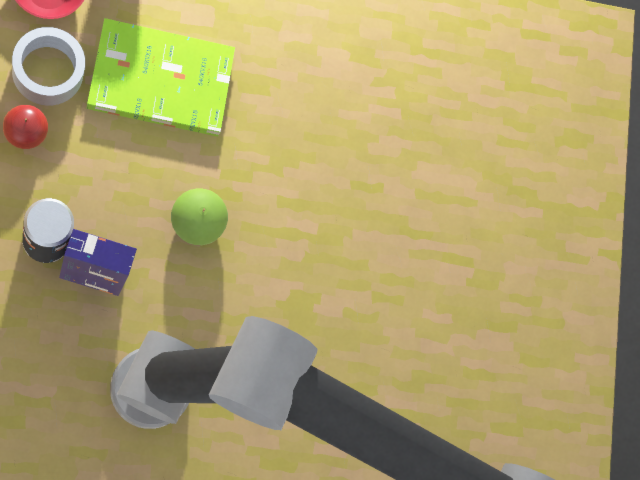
1. For this image, determine the depth of the box near (97, 262). [cm] Leave out the unit.
179
2. quick q: the can near (47, 230) under 400cm from the cam?
Yes
3. What depth does the camera see the book near (161, 77) at in cm? Leave out the unit.
201
